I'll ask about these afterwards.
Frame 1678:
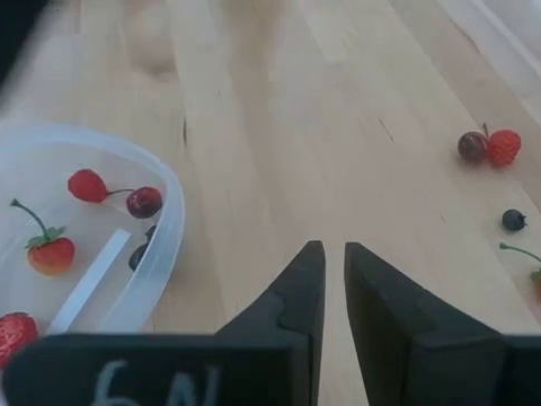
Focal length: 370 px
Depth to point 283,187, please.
290mm
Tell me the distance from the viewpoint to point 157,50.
396mm
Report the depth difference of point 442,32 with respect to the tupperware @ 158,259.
119mm
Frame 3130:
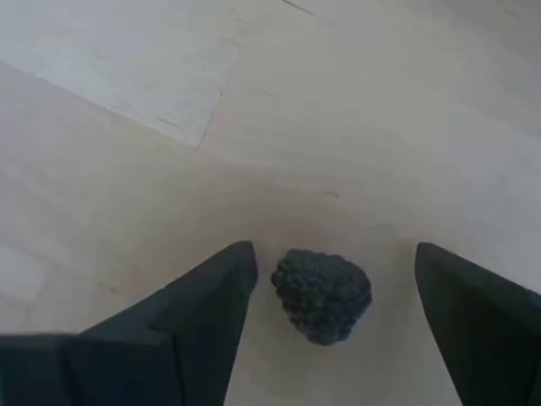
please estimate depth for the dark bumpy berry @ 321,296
100mm
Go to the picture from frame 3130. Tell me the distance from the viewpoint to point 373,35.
122mm
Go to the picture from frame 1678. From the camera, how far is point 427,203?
266mm
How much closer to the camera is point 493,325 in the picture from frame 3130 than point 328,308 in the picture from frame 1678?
172mm
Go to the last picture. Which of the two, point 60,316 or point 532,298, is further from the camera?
point 60,316
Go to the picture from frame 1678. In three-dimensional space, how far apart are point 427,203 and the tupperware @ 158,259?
193mm
